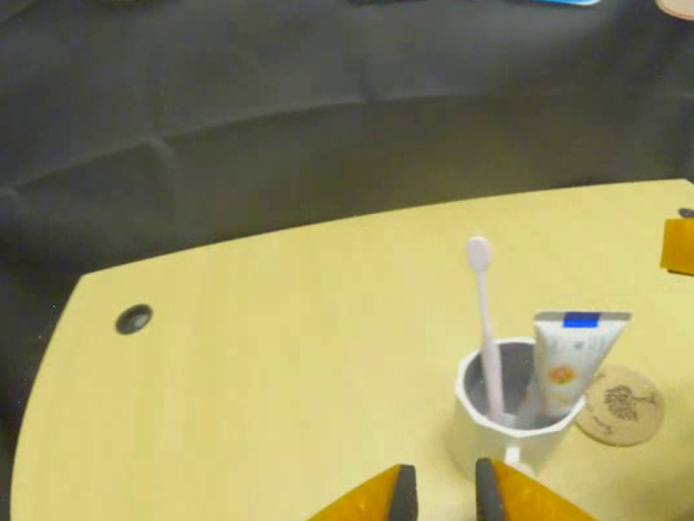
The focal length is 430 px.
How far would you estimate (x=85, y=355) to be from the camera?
0.46m

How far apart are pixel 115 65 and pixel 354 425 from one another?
60.6 centimetres

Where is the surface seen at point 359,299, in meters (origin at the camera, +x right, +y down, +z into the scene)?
(0.014, 0.051, 0.478)

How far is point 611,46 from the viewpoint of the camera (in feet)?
1.67

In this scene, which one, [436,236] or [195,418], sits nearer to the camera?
[195,418]

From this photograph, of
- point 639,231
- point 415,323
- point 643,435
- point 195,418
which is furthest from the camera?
point 639,231

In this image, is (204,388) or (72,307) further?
(72,307)

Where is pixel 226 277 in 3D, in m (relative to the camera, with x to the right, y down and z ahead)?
(-0.165, 0.023, 0.552)

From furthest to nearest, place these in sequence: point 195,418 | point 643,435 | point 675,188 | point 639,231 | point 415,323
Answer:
point 675,188, point 639,231, point 415,323, point 195,418, point 643,435

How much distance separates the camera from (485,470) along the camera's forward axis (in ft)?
0.40

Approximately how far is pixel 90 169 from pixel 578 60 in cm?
78.8

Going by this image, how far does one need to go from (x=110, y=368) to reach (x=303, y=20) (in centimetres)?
54.7

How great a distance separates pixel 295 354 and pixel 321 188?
0.31m

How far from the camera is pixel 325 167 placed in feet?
2.00

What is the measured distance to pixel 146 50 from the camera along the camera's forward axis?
0.47 m

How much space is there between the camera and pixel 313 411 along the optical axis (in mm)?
352

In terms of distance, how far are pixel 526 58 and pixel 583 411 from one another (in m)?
0.56

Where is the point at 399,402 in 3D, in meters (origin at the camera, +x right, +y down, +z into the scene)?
(0.044, 0.143, 0.349)

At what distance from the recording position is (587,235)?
0.54 m

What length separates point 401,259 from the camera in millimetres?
538

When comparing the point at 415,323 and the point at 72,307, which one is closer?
the point at 415,323

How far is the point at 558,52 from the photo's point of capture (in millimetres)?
519

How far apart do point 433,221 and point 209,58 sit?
1.405ft
